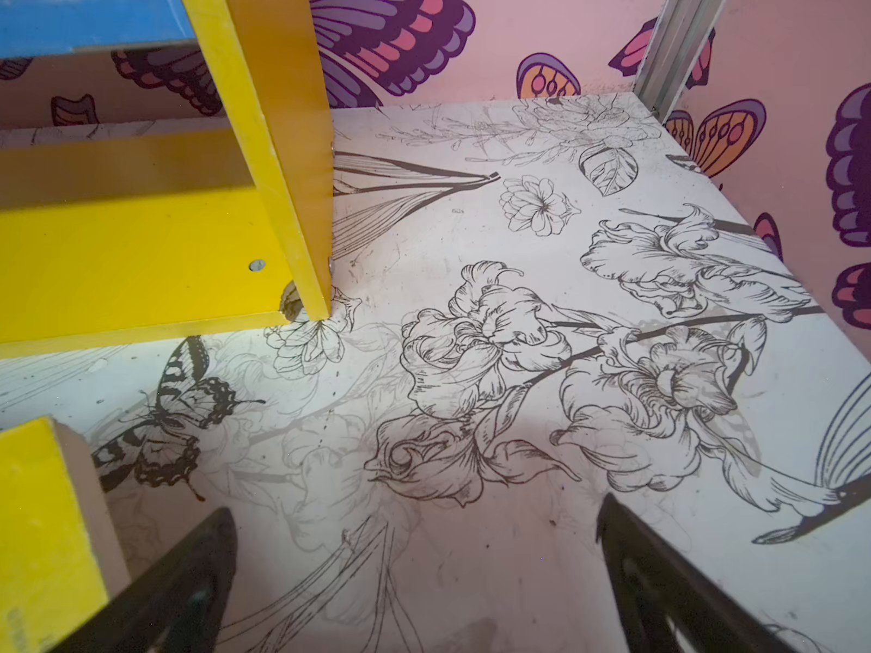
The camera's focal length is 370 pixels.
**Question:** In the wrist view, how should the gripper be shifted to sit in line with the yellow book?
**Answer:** left 120 millimetres, down 18 millimetres

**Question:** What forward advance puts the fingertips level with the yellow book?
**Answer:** approx. 9 millimetres

